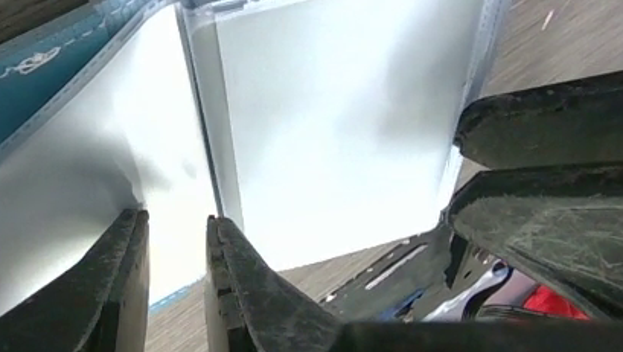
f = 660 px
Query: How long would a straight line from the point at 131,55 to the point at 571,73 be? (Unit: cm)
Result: around 24.1 centimetres
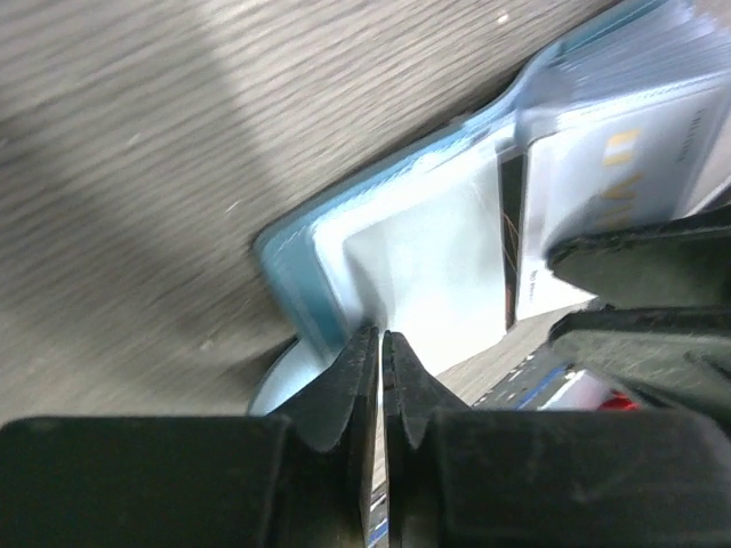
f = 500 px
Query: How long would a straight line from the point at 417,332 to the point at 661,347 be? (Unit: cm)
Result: around 6.9 centimetres
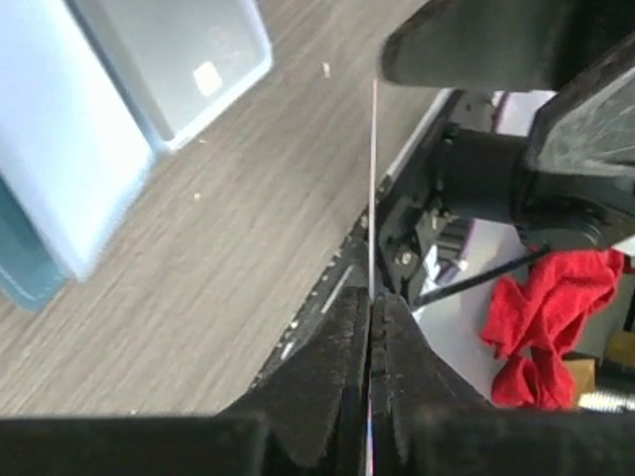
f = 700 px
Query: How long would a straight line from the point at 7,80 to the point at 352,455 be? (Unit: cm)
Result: around 16.4 centimetres
